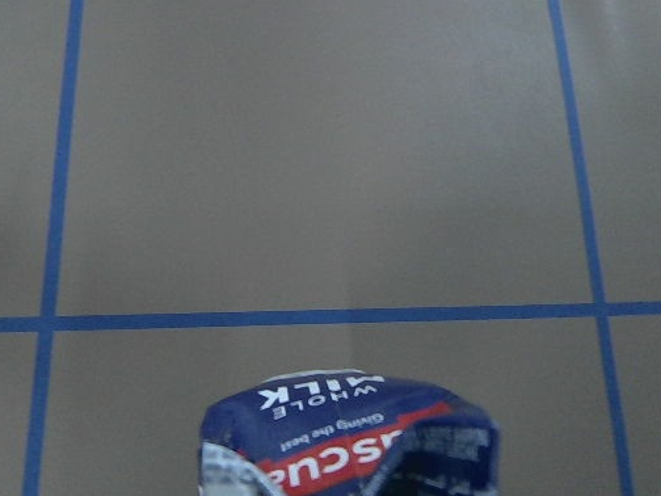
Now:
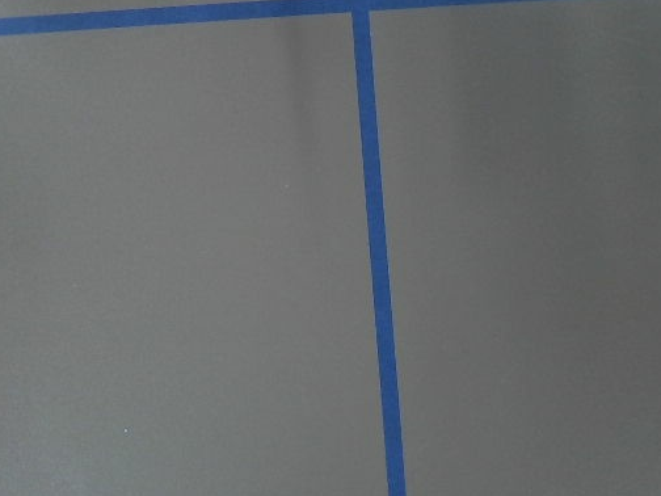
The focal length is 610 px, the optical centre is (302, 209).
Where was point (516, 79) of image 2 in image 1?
[177, 396]
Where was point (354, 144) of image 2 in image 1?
[24, 453]
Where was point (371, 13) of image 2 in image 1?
[55, 332]
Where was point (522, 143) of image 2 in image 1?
[177, 456]
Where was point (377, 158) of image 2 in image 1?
[43, 466]
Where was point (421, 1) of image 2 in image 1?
[101, 325]
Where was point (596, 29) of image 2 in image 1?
[249, 354]
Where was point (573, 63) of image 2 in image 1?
[228, 384]
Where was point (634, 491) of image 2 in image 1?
out of view
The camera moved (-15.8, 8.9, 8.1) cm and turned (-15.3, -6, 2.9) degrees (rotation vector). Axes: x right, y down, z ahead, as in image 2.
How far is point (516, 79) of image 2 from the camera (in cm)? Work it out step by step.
In image 1: (177, 396)
Lens distortion: small
With the camera's turn undone = (177, 396) rotated by (15.3, 6, -2.9) degrees = (252, 230)
Disparity in x = 252 − 516 = -264 px
Pixels from centre = 252 − 302 = -50 px
Depth = (focal length × move right − pixels from centre × move ahead) / disparity = (610 × (-15.8) − (-50) × 8.1) / (-264) = (-9638 − (-405)) / (-264) = -9233 / (-264) = 35.0 cm
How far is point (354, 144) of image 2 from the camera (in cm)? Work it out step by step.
In image 1: (24, 453)
Lens distortion: small
With the camera's turn undone = (24, 453) rotated by (15.3, 6, -2.9) degrees = (121, 283)
Disparity in x = 121 − 354 = -233 px
Pixels from centre = 121 − 302 = -181 px
Depth = (focal length × move right − pixels from centre × move ahead) / disparity = (610 × (-15.8) − (-181) × 8.1) / (-233) = (-9638 − (-1466.1)) / (-233) = -8171.9 / (-233) = 35.1 cm
